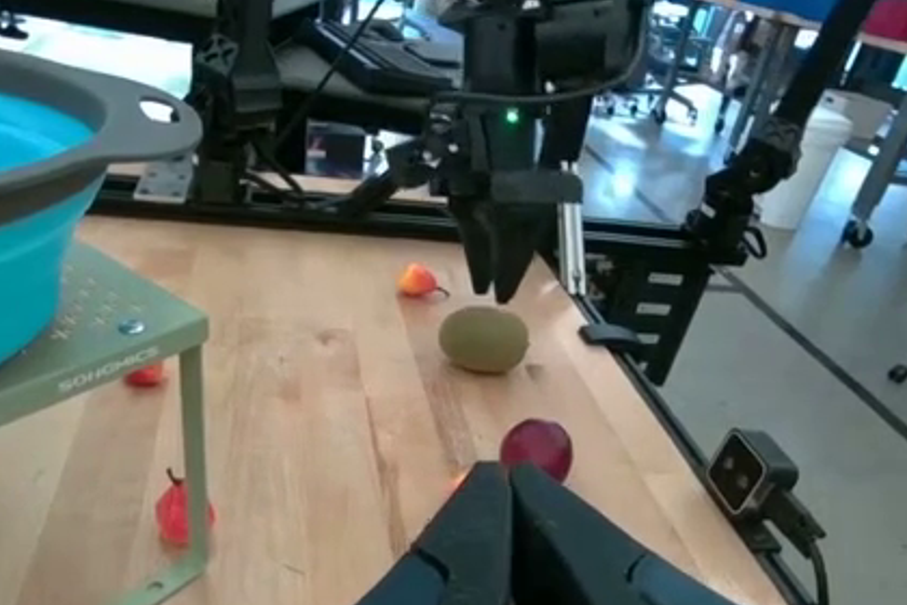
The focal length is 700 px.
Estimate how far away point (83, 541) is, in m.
0.367
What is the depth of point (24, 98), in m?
0.275
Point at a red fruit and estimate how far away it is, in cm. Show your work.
Pixel: (538, 444)
Opposite edges: (506, 437), (570, 455)
Apparent span = sqrt((570 - 506)^2 + (455 - 437)^2) = 66 px
Real span ≈ 4.2 cm
Depth = focal length * real span / apparent span = 700 * 4.2 / 66 = 44.5 cm
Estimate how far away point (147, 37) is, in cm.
108.7
